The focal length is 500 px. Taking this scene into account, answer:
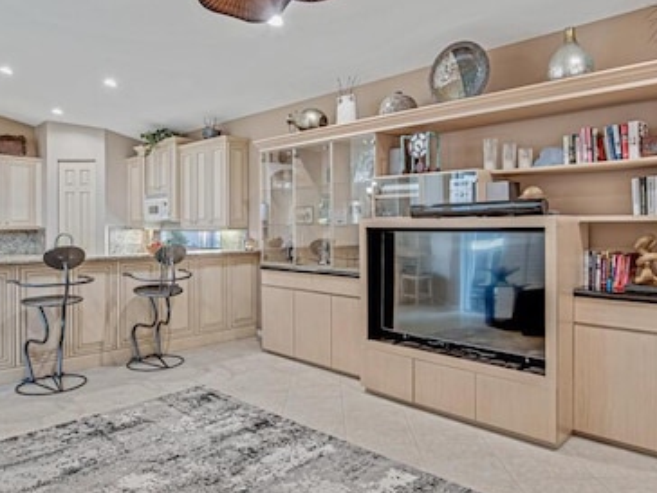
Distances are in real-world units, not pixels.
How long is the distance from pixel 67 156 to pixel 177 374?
16.0ft

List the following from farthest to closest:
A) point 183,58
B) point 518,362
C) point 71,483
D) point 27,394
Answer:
point 183,58, point 27,394, point 518,362, point 71,483

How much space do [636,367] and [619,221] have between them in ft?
2.88

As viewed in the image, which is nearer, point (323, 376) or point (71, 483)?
point (71, 483)

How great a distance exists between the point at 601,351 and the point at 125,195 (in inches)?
285

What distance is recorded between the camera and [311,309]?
4841 millimetres

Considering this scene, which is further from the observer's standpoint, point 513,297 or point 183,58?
point 183,58

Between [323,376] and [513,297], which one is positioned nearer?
[513,297]

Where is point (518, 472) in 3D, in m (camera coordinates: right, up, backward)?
(1.04, -1.23, -2.73)

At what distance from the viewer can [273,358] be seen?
514cm

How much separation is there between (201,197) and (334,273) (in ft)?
8.78

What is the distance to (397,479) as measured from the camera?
2.66 meters

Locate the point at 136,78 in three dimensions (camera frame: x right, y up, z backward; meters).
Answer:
(-2.10, 1.85, -5.59)

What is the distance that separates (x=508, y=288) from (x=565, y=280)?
362 mm

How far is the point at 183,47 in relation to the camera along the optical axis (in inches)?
183

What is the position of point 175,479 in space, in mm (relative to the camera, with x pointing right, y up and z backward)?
(-793, -1219, -2698)

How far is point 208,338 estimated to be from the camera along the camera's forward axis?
18.9 feet

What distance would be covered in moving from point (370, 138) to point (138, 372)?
118 inches

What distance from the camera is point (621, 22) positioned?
125 inches

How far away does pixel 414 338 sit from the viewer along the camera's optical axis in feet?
12.6

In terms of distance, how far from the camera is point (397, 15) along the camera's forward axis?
11.7ft

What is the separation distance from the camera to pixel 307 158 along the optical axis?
5.00 metres

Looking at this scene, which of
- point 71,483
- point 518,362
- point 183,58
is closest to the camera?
point 71,483
